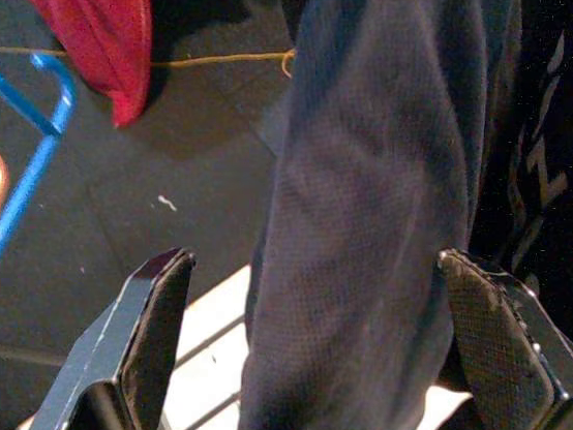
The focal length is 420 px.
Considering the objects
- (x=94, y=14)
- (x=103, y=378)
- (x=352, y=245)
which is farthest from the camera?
(x=94, y=14)

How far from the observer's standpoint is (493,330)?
8.4 cm

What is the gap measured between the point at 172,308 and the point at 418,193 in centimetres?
6.7

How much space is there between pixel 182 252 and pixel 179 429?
814 mm

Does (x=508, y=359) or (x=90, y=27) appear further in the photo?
(x=90, y=27)

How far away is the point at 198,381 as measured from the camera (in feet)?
2.666

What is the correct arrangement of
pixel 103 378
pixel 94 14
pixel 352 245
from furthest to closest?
pixel 94 14
pixel 352 245
pixel 103 378

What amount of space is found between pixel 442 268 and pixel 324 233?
3.6 centimetres

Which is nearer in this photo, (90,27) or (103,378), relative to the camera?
(103,378)

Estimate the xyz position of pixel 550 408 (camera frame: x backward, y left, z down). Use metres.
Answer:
(-0.065, -0.042, 0.030)

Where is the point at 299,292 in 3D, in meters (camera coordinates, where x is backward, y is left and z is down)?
(-0.095, -0.003, 0.017)

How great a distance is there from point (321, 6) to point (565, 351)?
0.264 feet

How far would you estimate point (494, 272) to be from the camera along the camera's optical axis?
3.53 inches

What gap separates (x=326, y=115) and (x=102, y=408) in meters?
0.073

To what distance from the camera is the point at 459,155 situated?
116 millimetres

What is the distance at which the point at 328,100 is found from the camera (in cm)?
9.4

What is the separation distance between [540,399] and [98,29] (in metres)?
1.185

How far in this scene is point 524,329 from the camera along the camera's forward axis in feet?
0.246

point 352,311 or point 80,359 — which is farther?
point 352,311

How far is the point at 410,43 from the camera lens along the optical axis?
0.305ft

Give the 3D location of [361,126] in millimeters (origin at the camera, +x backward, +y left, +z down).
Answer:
(-95, -17, -20)

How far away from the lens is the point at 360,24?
8.9cm

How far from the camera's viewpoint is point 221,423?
2.562ft
